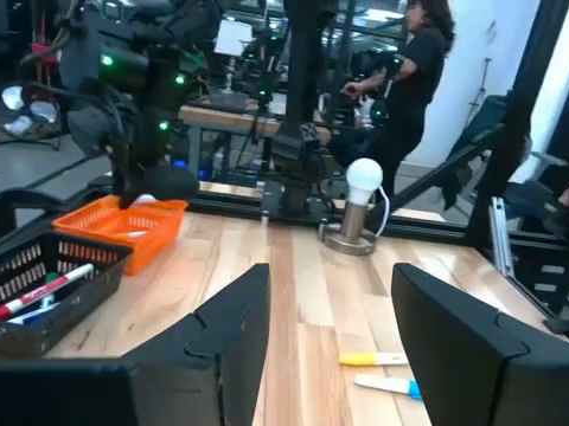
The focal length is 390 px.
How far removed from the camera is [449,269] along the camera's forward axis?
0.631m

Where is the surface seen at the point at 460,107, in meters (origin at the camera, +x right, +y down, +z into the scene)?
(1.783, -1.073, 3.806)

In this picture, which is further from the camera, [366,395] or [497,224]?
[497,224]

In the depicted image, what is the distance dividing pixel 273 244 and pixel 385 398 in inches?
12.62

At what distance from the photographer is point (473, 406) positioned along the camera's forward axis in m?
0.066

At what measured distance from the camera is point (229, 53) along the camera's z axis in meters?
2.525

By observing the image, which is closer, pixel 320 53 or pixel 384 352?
pixel 384 352

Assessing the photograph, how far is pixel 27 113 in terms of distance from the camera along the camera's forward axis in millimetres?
3708

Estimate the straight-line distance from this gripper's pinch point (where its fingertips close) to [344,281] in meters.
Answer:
0.454

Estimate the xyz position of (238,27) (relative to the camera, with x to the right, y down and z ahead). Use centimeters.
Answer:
(-28.9, -118.6, 246.9)

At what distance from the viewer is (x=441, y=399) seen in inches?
3.05

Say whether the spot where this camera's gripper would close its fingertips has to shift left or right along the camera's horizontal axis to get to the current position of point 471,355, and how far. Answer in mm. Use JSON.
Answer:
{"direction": "right", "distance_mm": 19}

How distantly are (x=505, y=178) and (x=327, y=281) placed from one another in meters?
0.399

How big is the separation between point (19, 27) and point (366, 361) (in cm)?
493.6

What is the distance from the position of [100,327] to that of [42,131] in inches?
160.06

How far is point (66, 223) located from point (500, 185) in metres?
0.700

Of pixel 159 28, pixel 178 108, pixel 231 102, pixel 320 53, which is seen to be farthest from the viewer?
pixel 231 102

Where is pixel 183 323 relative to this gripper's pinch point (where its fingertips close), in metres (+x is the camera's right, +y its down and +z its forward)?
(-0.033, 0.000, -0.039)

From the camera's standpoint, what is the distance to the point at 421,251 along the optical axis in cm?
68.5

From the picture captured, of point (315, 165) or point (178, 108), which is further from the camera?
point (315, 165)

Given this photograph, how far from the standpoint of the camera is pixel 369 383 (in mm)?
364

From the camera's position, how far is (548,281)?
29.27 inches

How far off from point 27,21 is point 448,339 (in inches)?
199.14

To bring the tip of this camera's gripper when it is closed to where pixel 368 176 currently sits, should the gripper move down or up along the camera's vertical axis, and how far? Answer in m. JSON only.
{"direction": "up", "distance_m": 0.078}

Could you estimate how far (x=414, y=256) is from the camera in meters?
0.663

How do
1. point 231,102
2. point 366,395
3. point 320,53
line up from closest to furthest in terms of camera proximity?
point 366,395, point 320,53, point 231,102

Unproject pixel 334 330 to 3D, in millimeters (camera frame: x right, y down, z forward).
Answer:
(58, 136, 439)
